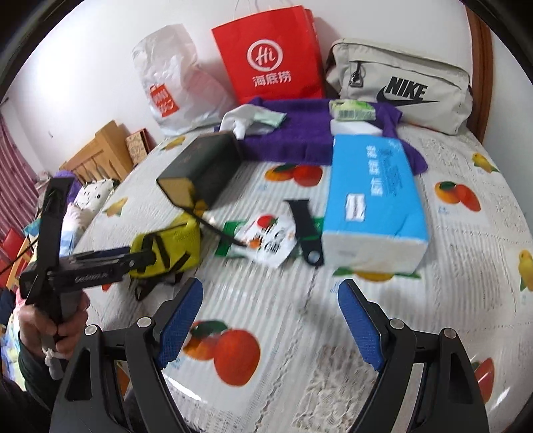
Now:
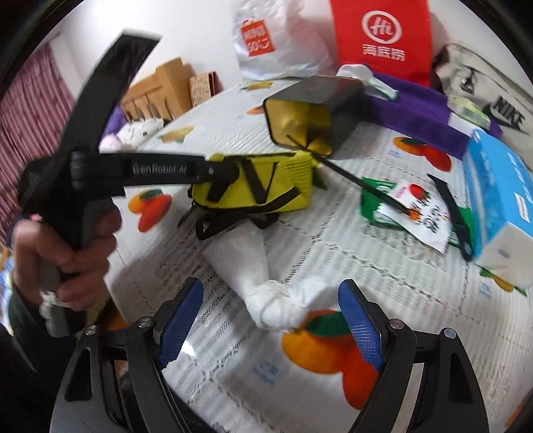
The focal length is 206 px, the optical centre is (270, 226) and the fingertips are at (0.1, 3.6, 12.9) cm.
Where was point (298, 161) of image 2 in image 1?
[187, 230]
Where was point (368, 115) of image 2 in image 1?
[246, 156]
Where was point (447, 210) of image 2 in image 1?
[294, 227]
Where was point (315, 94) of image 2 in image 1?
[188, 165]
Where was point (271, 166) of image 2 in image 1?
[172, 238]
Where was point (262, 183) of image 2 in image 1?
[167, 252]
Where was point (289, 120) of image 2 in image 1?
[176, 191]
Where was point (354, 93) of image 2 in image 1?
[220, 149]
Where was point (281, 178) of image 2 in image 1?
[176, 249]
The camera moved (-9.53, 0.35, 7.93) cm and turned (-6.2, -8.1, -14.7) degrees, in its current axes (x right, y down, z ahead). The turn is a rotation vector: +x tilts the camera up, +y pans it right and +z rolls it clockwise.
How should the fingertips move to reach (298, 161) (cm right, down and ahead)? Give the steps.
Match in image 1: (187, 230)
Lens distortion: too large to triangulate
Depth by eye ~ 15.6 cm
Right of the camera ~ 2.2 cm
Down from the camera ~ -5.1 cm
Offset = (right, down, depth) - fingertips = (2.2, -5.1, 15.6) - (0.1, 3.6, 12.9) = (2.1, -8.7, 2.7) cm
Between the fingers? no
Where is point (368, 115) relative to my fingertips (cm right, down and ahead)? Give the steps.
Match in image 1: (246, 156)
Lens distortion: too large to triangulate
Depth by eye ~ 23.2 cm
Right of the camera ~ 13.6 cm
Down from the camera ~ -15.4 cm
Offset = (right, down, depth) - fingertips = (13.6, -15.4, 23.2) - (0.1, 3.6, 12.9) = (13.5, -19.0, 10.3) cm
Between the fingers? no
